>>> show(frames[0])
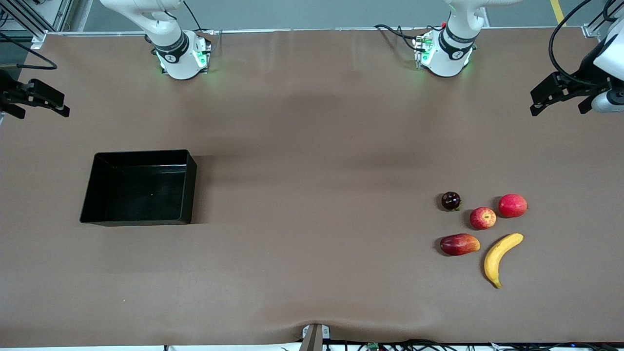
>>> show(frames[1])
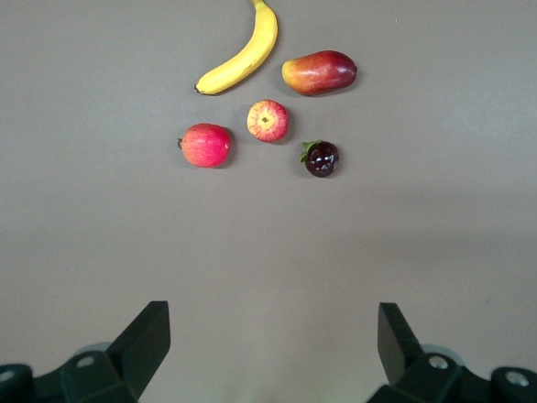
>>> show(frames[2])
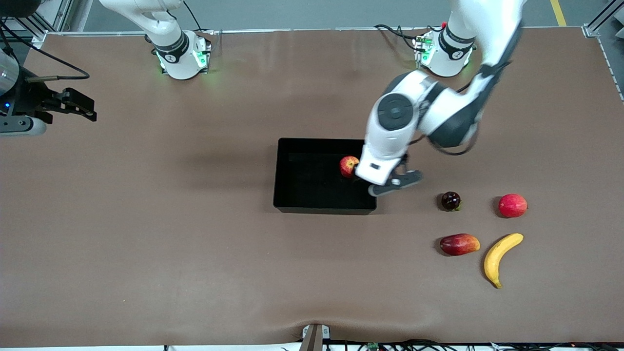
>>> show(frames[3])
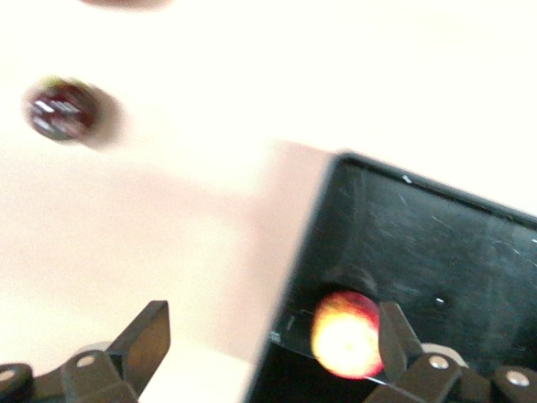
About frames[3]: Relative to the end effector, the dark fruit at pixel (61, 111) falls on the left.
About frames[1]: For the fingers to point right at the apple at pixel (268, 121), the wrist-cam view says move up.
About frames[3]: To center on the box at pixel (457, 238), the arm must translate right.
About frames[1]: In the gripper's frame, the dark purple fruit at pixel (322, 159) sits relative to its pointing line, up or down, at 70 millimetres up.
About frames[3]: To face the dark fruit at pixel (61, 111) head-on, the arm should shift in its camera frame up.
